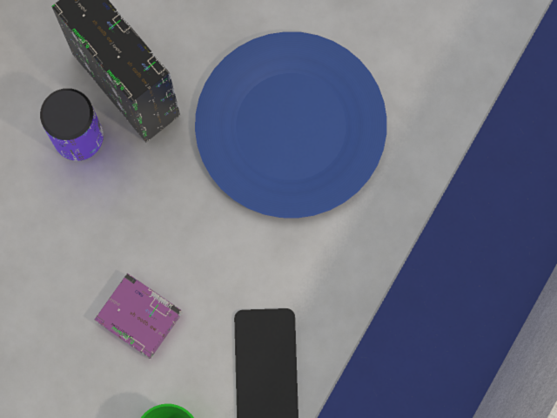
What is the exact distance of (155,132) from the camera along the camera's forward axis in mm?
2222

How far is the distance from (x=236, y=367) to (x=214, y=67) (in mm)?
396

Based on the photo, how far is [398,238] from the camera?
220.4 cm

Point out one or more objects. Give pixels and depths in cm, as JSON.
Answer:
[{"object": "box", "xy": [119, 64], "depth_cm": 203.9}, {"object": "plate", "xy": [291, 124], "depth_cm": 223.0}]

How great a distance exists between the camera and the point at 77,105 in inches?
83.26

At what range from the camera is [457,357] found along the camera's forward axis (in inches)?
111.88

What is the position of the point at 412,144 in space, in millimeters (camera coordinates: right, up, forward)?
(174, 83, 2227)

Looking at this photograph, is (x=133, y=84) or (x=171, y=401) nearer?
(x=133, y=84)

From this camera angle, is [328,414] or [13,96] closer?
[13,96]

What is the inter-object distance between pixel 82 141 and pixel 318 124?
0.312 m

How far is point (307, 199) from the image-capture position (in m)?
2.202

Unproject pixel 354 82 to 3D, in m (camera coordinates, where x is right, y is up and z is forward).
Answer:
(0.099, 0.165, 2.232)

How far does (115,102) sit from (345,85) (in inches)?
11.79

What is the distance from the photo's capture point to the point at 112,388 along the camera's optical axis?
2.168 m

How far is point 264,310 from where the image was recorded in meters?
2.178

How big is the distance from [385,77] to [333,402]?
76.4cm

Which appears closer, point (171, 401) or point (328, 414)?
point (171, 401)

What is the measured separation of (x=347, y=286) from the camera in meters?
2.192
